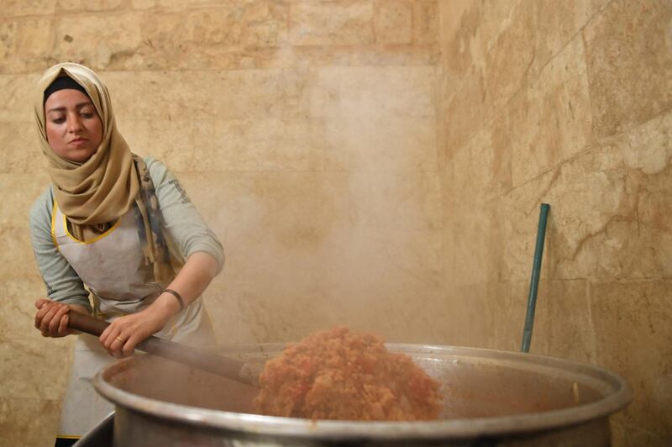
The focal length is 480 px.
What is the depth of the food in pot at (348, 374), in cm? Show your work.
Opposite edges: (258, 378), (438, 382)
Physical size ≈ 33.6 cm
Apparent size = √((438 - 258)² + (382 - 378)²) = 180 px
Depth = focal length × physical size / apparent size = 480 × 33.6 / 180 = 89.6 cm
